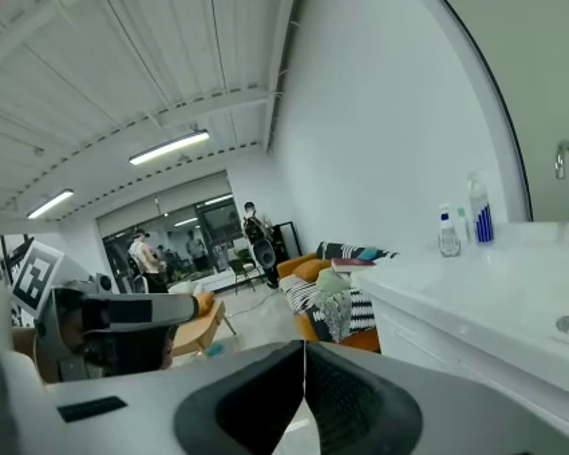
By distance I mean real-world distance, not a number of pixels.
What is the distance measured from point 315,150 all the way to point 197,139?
1.766 metres

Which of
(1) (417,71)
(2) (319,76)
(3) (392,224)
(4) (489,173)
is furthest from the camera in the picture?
(2) (319,76)

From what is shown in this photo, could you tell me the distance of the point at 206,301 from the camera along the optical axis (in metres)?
1.839

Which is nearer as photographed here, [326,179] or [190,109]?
[326,179]

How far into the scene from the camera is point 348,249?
171.7 cm

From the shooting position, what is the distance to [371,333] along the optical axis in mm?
945

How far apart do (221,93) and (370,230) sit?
2539mm

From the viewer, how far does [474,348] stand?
8.82 inches

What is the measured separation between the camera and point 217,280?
3.783m

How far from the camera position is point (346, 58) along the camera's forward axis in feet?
3.341

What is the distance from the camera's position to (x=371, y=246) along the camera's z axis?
1384mm

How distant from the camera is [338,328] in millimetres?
905

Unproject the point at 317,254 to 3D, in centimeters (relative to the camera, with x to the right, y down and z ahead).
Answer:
(43.7, 36.2, 260.9)

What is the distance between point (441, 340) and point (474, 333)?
141mm

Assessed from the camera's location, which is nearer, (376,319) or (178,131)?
(376,319)

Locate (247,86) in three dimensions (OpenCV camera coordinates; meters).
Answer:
(-0.534, -1.886, 2.432)

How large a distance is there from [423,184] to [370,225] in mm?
597
